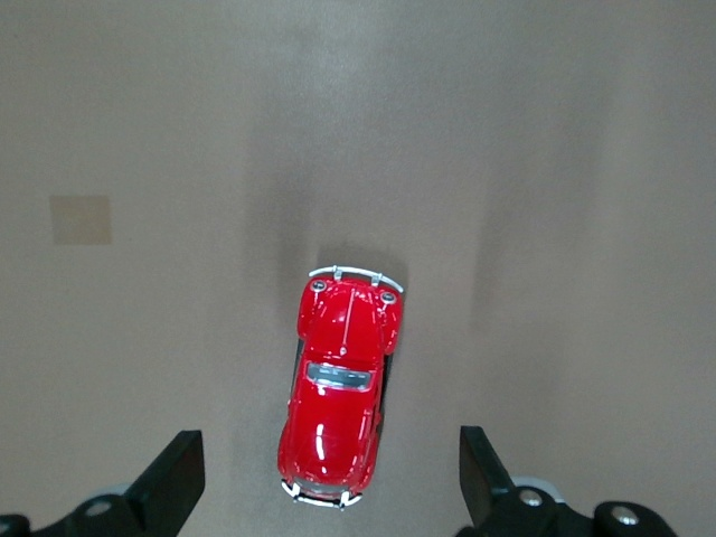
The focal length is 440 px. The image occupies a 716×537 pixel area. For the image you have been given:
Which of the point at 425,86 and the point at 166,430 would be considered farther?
the point at 166,430

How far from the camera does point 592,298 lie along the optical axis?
0.20 m

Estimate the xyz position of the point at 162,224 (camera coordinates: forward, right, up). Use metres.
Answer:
(0.204, -0.094, 0.023)

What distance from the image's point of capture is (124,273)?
0.21 m

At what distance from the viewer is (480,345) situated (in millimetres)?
205

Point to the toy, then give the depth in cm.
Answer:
(339, 386), 17.6 cm

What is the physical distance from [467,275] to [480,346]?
0.113ft

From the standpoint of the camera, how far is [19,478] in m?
0.22

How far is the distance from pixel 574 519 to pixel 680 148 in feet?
0.56

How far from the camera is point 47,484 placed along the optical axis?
22.3 cm

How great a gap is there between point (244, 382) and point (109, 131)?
13.4 cm

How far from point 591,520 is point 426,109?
16.2 cm

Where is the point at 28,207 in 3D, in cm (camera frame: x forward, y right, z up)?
(20.5, -15.9, 3.1)

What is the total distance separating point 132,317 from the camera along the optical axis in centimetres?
21.0

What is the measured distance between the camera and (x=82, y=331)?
212 millimetres

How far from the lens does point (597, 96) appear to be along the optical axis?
189 mm

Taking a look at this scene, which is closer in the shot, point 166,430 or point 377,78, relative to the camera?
point 377,78
